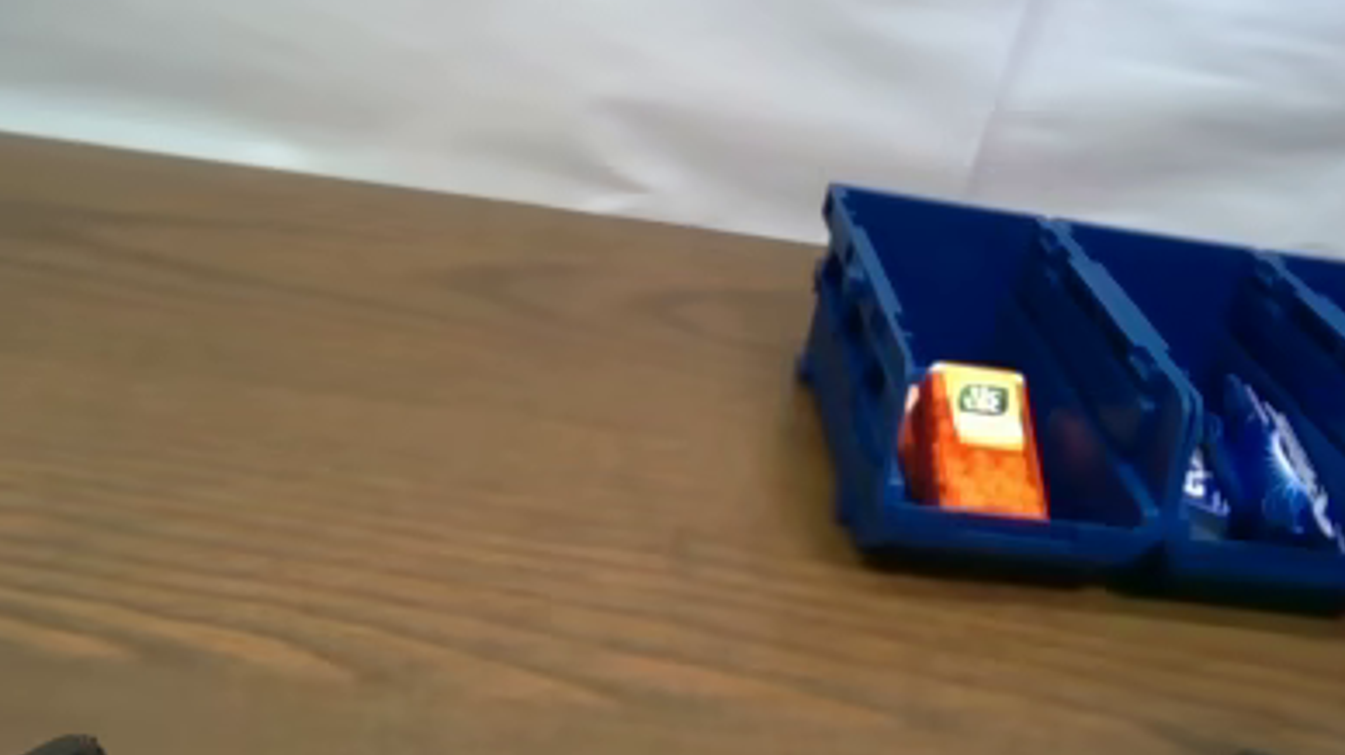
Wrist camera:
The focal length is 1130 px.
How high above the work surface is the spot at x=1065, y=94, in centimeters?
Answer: 10.5cm
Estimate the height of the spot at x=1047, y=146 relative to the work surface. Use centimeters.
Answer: 7.7cm
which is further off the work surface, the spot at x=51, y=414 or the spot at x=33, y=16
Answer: the spot at x=33, y=16
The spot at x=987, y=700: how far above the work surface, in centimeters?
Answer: 0.0cm
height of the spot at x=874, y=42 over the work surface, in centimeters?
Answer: 11.6cm
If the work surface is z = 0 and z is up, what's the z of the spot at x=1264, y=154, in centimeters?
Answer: 8.9cm
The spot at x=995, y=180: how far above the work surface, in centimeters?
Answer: 5.5cm
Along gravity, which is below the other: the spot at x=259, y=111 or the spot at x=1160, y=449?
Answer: the spot at x=259, y=111
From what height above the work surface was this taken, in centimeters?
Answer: 24.7cm
